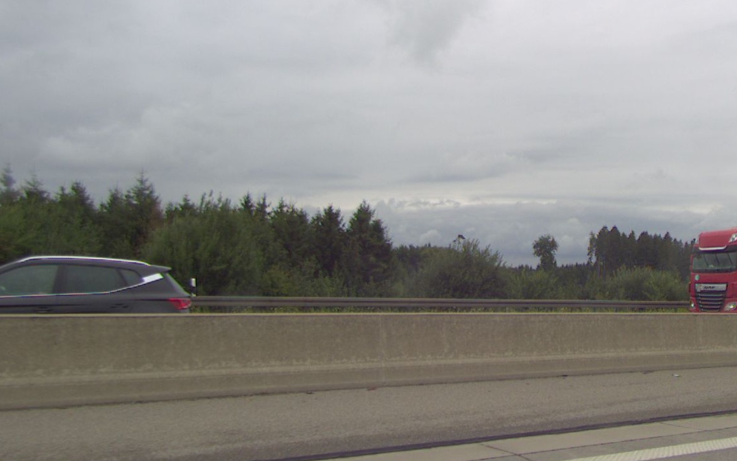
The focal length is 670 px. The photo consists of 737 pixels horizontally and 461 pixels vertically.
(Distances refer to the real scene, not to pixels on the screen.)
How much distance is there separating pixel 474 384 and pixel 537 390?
2.77 feet

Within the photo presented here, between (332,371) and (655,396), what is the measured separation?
4152 mm

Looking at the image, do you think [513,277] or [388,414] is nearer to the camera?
[388,414]

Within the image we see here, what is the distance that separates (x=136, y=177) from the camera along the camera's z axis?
5491cm

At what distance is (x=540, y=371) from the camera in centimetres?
940

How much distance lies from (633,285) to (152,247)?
45724 mm

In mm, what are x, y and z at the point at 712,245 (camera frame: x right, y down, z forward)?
(14910, 528, 27503)

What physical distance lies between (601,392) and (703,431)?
6.35 ft

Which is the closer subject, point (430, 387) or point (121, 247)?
point (430, 387)

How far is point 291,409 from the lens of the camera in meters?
7.37

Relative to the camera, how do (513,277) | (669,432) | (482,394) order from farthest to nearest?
(513,277)
(482,394)
(669,432)

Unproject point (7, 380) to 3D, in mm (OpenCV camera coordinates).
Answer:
(-3482, 1433, 7193)

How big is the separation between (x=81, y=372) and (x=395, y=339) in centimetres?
352

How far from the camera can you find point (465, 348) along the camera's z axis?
909 centimetres

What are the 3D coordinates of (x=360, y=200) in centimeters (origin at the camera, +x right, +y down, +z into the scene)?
(-49, -238, 5835)

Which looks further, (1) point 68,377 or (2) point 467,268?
(2) point 467,268

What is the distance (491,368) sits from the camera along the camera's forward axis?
9.13m

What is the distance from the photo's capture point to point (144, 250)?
4595 centimetres

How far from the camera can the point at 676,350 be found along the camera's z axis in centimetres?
1050

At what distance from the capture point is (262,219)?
53.6 m

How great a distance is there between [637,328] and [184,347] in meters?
6.84

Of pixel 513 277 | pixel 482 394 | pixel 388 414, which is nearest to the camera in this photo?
pixel 388 414

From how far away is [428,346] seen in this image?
8.88 metres
